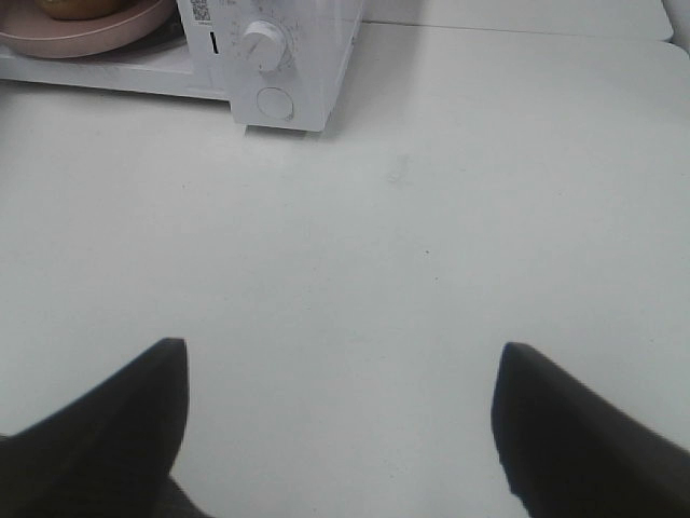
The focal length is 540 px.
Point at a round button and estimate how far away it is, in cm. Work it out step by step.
Position in the image: (264, 43)
Endpoints: (244, 31), (281, 58)
Size in the image = √((281 − 244)² + (58 − 31)²) = 46 px
Real size ≈ 3.6 cm
Depth = focal length × real size ÷ size in the image = 540 × 3.6 ÷ 46 = 42.3 cm
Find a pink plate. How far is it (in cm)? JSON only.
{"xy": [137, 21], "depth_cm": 54.9}
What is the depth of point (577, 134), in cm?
53.3
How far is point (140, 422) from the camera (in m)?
0.090
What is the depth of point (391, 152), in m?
0.523
